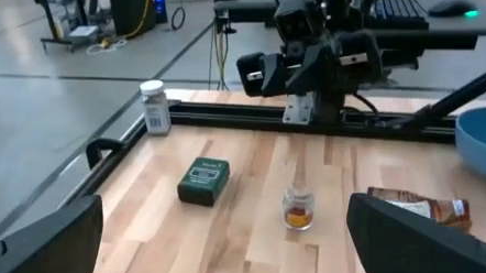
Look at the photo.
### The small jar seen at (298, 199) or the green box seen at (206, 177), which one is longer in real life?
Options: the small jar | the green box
the green box

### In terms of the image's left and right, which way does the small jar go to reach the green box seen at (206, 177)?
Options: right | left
left

